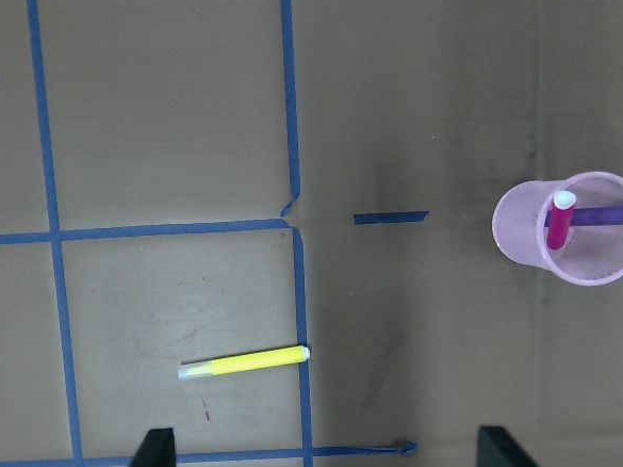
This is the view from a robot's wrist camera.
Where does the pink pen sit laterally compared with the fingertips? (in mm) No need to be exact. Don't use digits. one hundred ninety-three millimetres right
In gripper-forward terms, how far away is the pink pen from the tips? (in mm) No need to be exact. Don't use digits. two hundred nineteen millimetres
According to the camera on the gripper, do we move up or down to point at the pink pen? up
